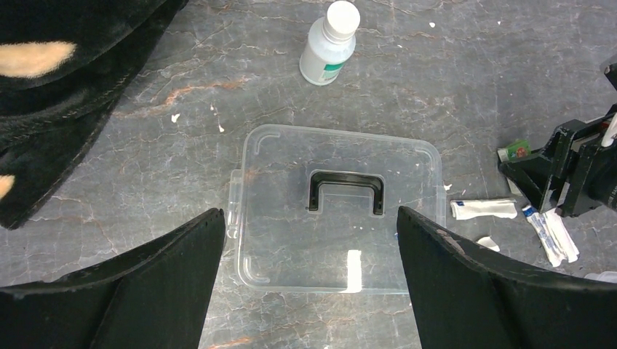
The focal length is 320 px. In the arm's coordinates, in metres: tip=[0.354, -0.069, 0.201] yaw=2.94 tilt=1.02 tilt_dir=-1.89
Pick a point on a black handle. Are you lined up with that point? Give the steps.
Black handle: pixel (322, 177)
Where the gripper would land, going straight down: (279, 216)
Error right in the image ≈ 0.042 m
Error up in the image ≈ 0.039 m
Image right, in the arm's axes = (cos(yaw), sin(yaw)) = (cos(2.94), sin(2.94)) = (-0.980, 0.200)
Image up, in the arm's axes = (-sin(yaw), cos(yaw)) = (-0.200, -0.980)
Move = error right * image right + error up * image up = 0.042 * (-0.980, 0.200) + 0.039 * (-0.200, -0.980) = (-0.049, -0.030) m
Target = tip + move = (0.354, -0.069) + (-0.049, -0.030) = (0.305, -0.099) m
Length of the move = sqrt((-0.049)^2 + (-0.030)^2) = 0.057 m
Lined up (within 0.02 m)? 0.057 >= 0.02, so no
